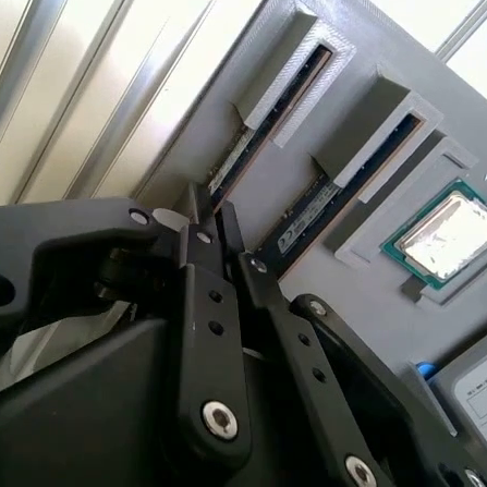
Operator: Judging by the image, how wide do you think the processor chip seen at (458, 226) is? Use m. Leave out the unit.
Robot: 0.037
